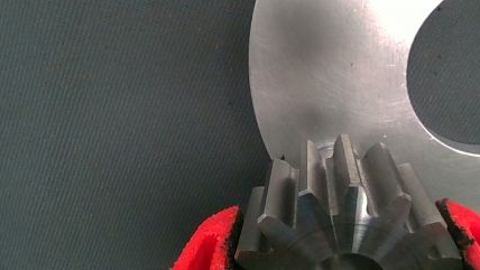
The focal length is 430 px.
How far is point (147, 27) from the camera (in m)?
0.116
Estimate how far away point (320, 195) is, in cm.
7.7
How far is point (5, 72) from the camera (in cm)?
12.1
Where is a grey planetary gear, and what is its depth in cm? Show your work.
Position in the image: (348, 245)
Opposite edges: (237, 258), (458, 252)
Apparent span = √((458 − 237)² + (258 − 252)²) = 221 px
Real span ≈ 3.9 cm
Depth = focal length × real span ÷ apparent span = 430 × 3.9 ÷ 221 = 7.6 cm
